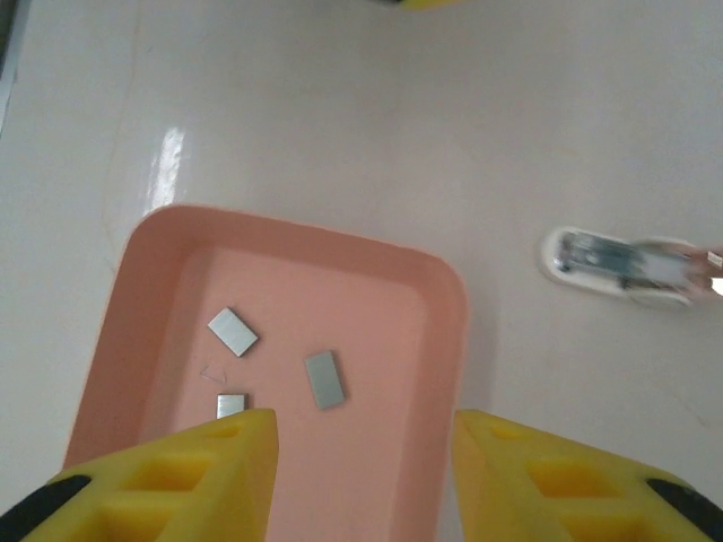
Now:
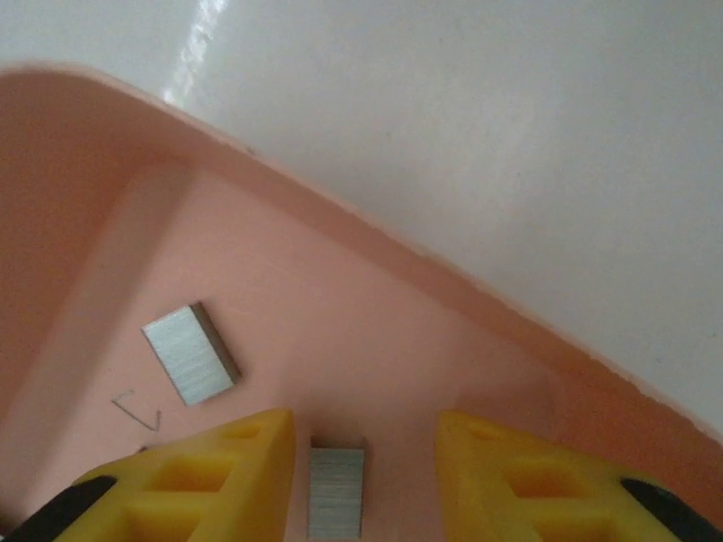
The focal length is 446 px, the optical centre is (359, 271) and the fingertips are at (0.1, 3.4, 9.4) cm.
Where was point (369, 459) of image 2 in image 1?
[339, 358]
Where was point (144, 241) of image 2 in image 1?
[199, 287]
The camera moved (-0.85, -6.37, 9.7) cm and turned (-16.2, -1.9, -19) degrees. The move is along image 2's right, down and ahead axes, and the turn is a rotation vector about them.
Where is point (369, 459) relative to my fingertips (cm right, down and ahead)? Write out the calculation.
Same point in image 1: (339, 358)
Lens distortion: small
Corrected for the turn = (339, 358) rotated by (16.2, 1.9, 19) degrees = (348, 224)
Parallax in y = 224 - 459 = -235 px
Pixels from centre = 224 - 271 = -47 px
Depth = (focal length * move down - pixels from centre * move ahead) / parallax = (446 * (-6.37) - (-47) * 9.7) / (-235) = (-2841.02 - (-455.9)) / (-235) = -2385.12 / (-235) = 10.1 cm
Right of the camera = (x - centre x) * depth / focal length = (369 - 359) * 10.1 / 446 = 0.2 cm
Down from the camera = (y - centre y) * depth / focal length = (459 - 271) * 10.1 / 446 = 4.3 cm
From the fingertips = (right, down, depth) - fingertips = (0.2, 4.3, 10.1) - (0.1, 3.4, 9.4) = (0.1, 0.9, 0.7) cm
Is that point where the fingertips would close? maybe
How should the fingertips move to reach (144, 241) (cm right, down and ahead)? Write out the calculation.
Same point in image 1: (199, 287)
Lens distortion: small
Corrected for the turn = (199, 287) rotated by (16.2, 1.9, 19) degrees = (233, 108)
Parallax in y = 108 - 241 = -133 px
Pixels from centre = 108 - 271 = -163 px
Depth = (focal length * move down - pixels from centre * move ahead) / parallax = (446 * (-6.37) - (-163) * 9.7) / (-133) = (-2841.02 - (-1581.1)) / (-133) = -1259.92 / (-133) = 9.5 cm
Right of the camera = (x - centre x) * depth / focal length = (144 - 359) * 9.5 / 446 = -4.6 cm
Down from the camera = (y - centre y) * depth / focal length = (241 - 271) * 9.5 / 446 = -0.6 cm
From the fingertips = (right, down, depth) - fingertips = (-4.6, -0.6, 9.5) - (0.1, 3.4, 9.4) = (-4.7, -4.0, 0.1) cm
Is that point where the fingertips would close? no
